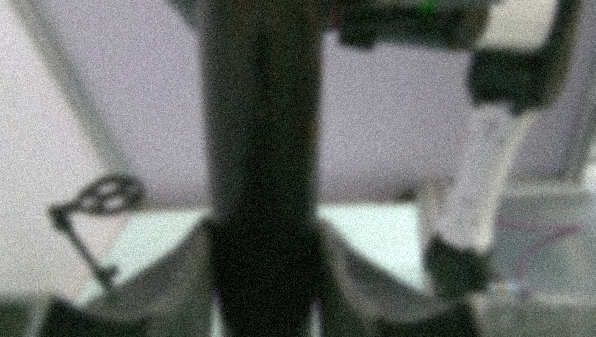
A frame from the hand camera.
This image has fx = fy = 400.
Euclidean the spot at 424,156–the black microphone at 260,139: 80.3 cm
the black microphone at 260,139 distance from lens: 10.9 cm
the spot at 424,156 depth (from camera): 86.2 cm
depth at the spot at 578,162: 79.6 cm
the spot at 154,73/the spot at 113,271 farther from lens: The spot at 154,73
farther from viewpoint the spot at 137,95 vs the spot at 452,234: The spot at 137,95
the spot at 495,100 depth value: 49.1 cm
